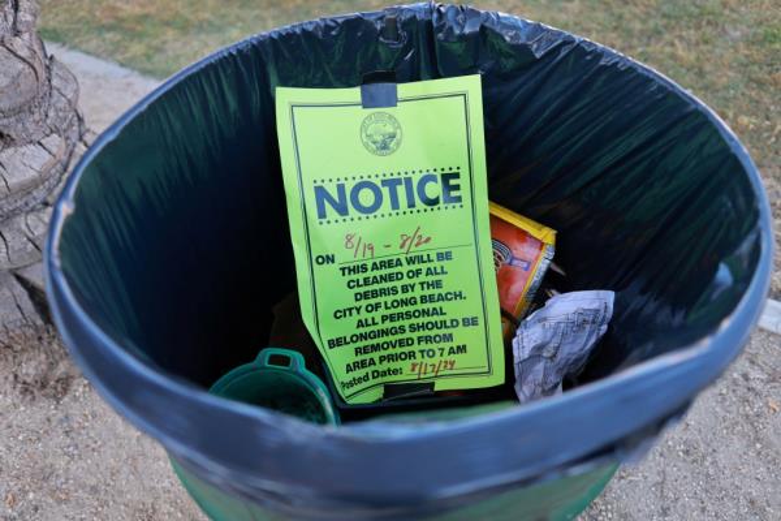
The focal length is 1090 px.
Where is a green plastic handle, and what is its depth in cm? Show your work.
Position in the image: (284, 353)
Endpoints: (258, 356), (305, 362)
Size in the image = √((305 - 258)² + (362 - 356)²) = 47 px
True size ≈ 4.6 cm
Distance = focal length · true size / size in the image = 1090 · 4.6 / 47 = 106.7 cm
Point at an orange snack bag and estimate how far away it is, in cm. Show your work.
Position in the image: (518, 262)
Endpoints: (509, 339), (520, 215)
Size in the image = √((520 - 509)² + (339 - 215)²) = 124 px
True size ≈ 12.9 cm
Distance = focal length · true size / size in the image = 1090 · 12.9 / 124 = 113.4 cm
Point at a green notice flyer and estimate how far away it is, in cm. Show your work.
Position in the image: (393, 235)
Endpoints: (359, 89), (419, 383)
Size in the image = √((419 - 359)² + (383 - 89)²) = 300 px
True size ≈ 30.1 cm
Distance = focal length · true size / size in the image = 1090 · 30.1 / 300 = 109.4 cm
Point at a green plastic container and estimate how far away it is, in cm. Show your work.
Position in the image: (279, 386)
Endpoints: (225, 374), (331, 401)
Size in the image = √((331 - 225)² + (401 - 374)²) = 109 px
True size ≈ 10.8 cm
Distance = focal length · true size / size in the image = 1090 · 10.8 / 109 = 108.0 cm
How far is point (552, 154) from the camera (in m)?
1.124
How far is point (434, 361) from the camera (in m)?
1.115
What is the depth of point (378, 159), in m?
1.091
